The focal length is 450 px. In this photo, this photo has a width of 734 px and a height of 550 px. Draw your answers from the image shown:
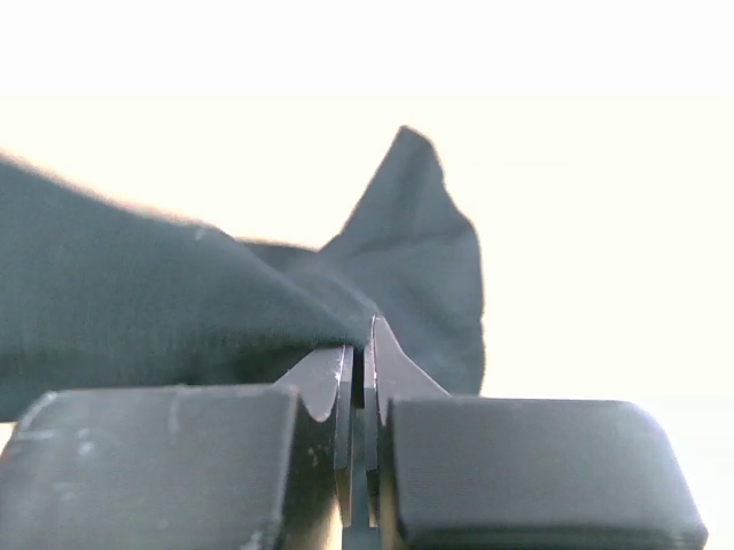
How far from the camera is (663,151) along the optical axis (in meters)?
0.529

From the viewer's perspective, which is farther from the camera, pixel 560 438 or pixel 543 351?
pixel 543 351

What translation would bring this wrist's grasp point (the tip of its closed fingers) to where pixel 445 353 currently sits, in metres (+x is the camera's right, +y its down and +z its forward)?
(0.063, 0.044, 0.205)

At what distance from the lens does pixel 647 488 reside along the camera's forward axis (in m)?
0.030

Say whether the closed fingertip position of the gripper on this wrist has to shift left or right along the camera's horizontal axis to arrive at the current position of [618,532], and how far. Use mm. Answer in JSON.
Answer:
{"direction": "right", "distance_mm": 19}

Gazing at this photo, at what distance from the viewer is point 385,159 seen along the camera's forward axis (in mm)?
394

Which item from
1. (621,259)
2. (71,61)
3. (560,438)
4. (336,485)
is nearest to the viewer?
(560,438)

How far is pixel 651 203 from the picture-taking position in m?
0.505

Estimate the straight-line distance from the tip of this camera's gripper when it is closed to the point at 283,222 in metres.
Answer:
0.216

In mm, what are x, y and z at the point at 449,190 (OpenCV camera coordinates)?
(73, -77, 411)

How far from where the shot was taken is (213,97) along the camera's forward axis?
1.173ft

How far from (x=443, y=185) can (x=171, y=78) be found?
240mm

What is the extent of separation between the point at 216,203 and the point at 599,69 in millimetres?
441

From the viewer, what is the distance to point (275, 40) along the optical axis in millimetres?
394

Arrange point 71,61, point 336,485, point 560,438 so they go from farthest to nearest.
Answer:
point 71,61 → point 336,485 → point 560,438

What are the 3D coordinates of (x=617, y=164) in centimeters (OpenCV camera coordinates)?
(28.1, -12.5, 50.3)

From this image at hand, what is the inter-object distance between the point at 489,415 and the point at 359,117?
15.66 inches

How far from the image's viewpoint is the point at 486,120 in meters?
0.453

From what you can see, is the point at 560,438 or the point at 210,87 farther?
the point at 210,87

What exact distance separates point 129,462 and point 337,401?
4.8 cm

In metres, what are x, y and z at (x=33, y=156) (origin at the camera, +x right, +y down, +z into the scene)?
(-0.227, -0.080, 0.300)

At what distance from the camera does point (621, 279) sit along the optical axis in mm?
455

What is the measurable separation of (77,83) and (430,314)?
315mm

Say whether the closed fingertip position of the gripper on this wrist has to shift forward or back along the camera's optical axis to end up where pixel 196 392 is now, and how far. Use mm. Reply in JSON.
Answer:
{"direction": "back", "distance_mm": 115}

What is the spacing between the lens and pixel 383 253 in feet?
1.177

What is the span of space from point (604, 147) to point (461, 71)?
0.189 metres

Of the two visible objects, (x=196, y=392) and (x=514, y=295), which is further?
(x=514, y=295)
